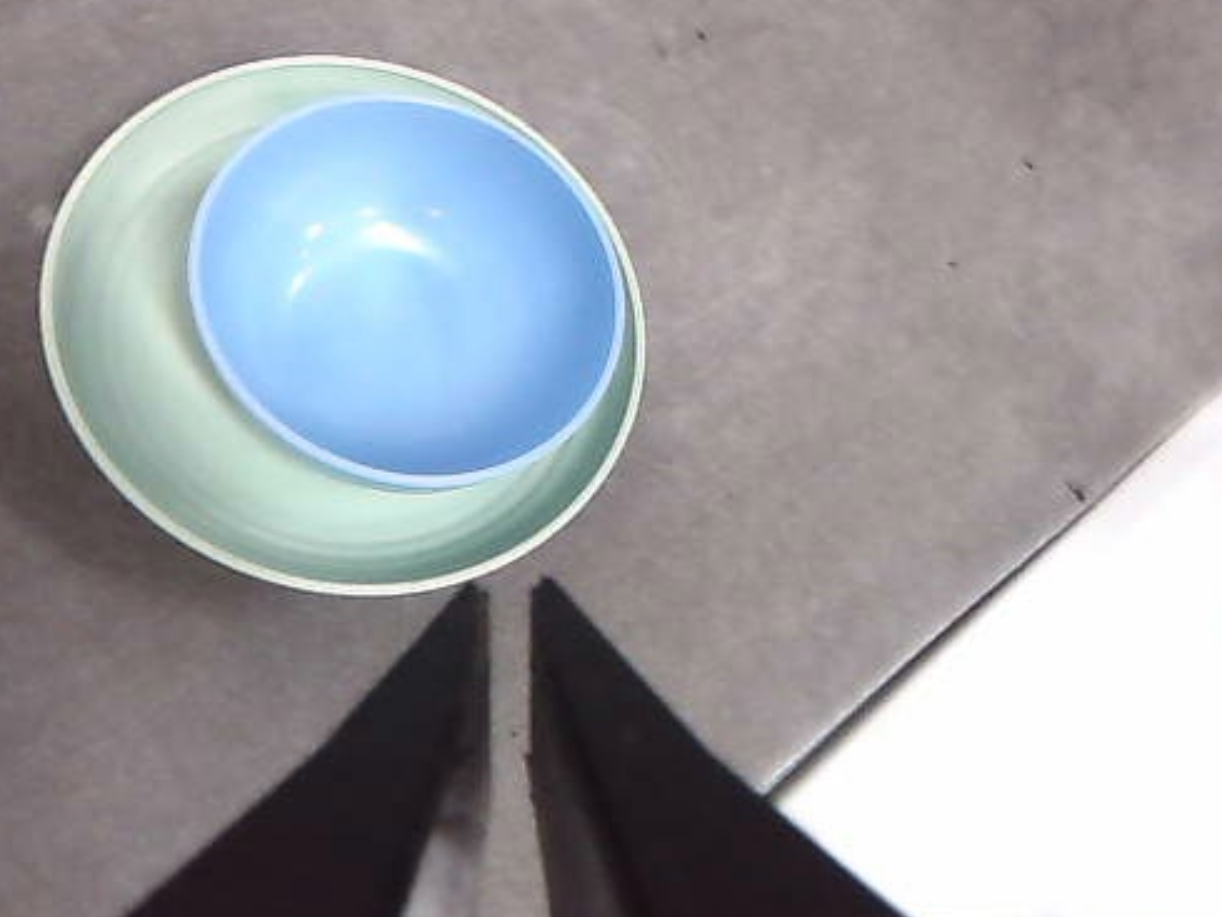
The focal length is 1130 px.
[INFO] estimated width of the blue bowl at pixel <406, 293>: 13.5 centimeters.
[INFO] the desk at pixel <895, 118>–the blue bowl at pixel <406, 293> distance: 26.0 centimeters.
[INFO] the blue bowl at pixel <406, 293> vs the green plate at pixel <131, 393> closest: The green plate.
